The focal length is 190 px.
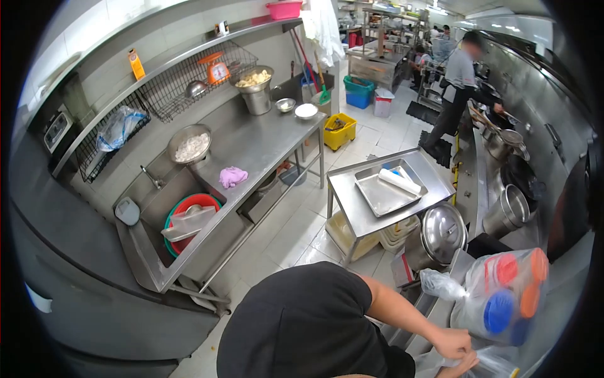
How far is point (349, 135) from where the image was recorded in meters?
2.211

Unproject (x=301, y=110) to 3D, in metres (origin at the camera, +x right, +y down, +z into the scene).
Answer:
(-0.026, -0.504, 1.298)

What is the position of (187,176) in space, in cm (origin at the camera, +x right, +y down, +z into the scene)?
(-80.7, -4.2, 115.5)

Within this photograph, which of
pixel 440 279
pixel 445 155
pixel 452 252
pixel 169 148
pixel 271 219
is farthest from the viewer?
pixel 445 155

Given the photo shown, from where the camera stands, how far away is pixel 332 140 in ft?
7.089

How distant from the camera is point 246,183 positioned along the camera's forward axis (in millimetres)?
1010

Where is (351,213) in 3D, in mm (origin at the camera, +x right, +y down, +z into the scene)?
(226, 150, 919)

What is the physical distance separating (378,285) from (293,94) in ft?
6.818

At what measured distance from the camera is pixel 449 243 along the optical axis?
810 millimetres

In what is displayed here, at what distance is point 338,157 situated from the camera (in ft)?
7.443

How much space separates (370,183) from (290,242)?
3.183ft

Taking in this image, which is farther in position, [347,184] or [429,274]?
[347,184]

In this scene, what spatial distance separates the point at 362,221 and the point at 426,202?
0.416 meters

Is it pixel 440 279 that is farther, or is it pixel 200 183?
pixel 200 183

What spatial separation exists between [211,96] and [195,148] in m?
0.443

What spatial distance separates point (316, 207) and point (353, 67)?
223.0 centimetres

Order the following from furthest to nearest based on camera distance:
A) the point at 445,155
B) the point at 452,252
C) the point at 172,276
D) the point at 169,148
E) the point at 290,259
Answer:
1. the point at 445,155
2. the point at 290,259
3. the point at 169,148
4. the point at 452,252
5. the point at 172,276

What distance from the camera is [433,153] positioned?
2.065 metres

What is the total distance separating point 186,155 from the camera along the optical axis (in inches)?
42.39

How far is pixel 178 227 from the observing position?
3.093ft

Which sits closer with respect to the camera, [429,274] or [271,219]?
[429,274]

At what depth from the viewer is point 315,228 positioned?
5.718ft

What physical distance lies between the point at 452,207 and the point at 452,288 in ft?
2.058
